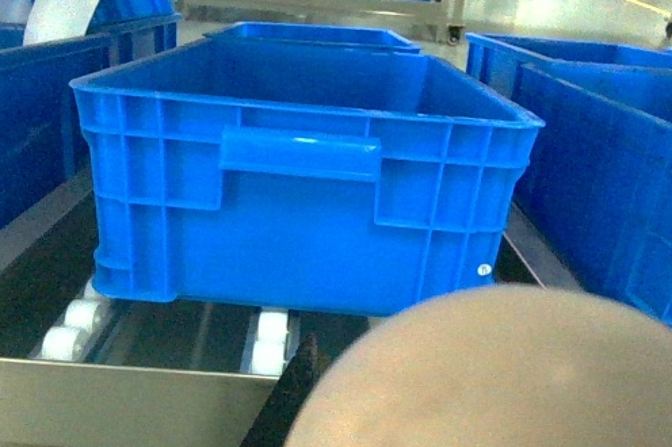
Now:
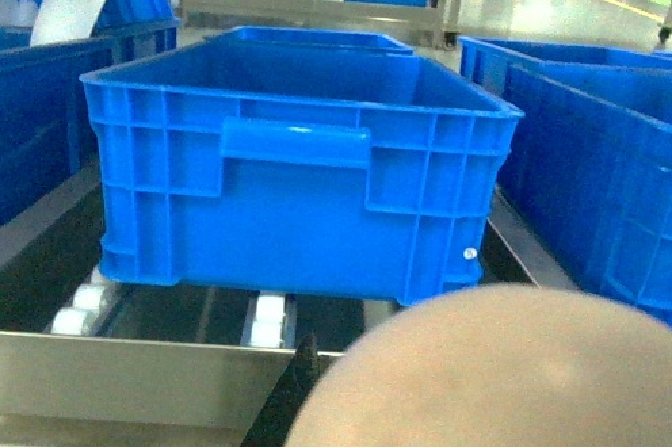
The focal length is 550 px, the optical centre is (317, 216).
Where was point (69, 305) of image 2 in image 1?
[61, 323]
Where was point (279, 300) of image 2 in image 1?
[282, 316]
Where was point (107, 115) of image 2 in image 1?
[99, 123]
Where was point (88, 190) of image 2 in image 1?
[81, 198]
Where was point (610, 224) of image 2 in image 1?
[631, 237]
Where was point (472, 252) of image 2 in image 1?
[486, 268]
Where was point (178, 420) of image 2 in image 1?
out of view
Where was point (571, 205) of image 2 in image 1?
[587, 214]
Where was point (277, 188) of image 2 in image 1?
[280, 201]
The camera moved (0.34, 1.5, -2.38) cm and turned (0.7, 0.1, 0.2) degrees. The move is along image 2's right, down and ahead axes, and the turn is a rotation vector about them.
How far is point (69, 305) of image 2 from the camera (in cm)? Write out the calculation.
Match in image 1: (61, 323)
Lens distortion: small
With the camera's turn undone = (61, 323) rotated by (-0.7, -0.1, -0.2) degrees = (60, 331)
Shift in y = 331 - 305 = 26 px
Pixels from centre = 331 - 216 = 115 px
Depth = (focal length * move down - pixels from centre * move ahead) / shift = (550 * 1.5 - 115 * (-2.38)) / 26 = (825 - (-273.7)) / 26 = 1098.7 / 26 = 42.3 cm
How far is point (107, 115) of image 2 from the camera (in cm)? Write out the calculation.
Match in image 1: (99, 123)
Lens distortion: small
With the camera's turn undone = (99, 123) rotated by (-0.7, -0.1, -0.2) degrees = (98, 131)
Shift in y = 131 - 115 = 16 px
Pixels from centre = 131 - 216 = -85 px
Depth = (focal length * move down - pixels from centre * move ahead) / shift = (550 * 1.5 - (-85) * (-2.38)) / 16 = (825 - 202.3) / 16 = 622.7 / 16 = 38.9 cm
